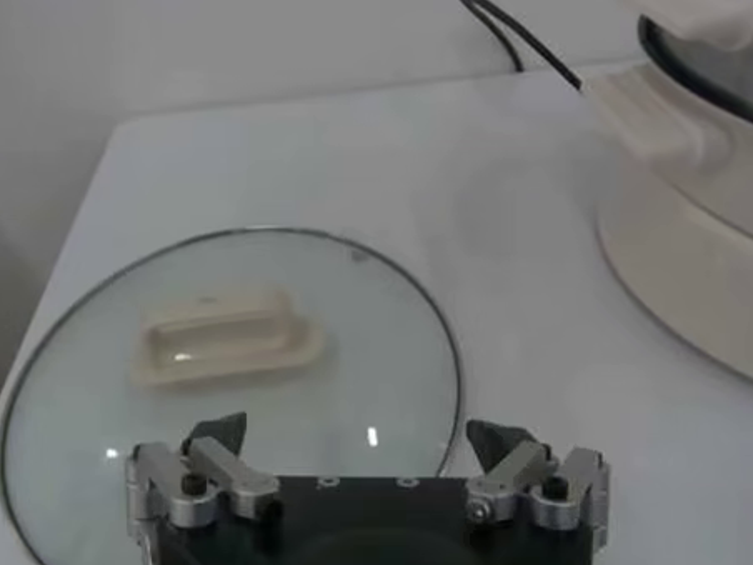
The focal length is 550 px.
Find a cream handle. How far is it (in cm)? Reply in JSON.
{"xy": [229, 335], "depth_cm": 31.2}
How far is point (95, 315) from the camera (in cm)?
38.9
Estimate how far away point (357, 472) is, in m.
0.299
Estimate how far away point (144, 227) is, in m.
0.467
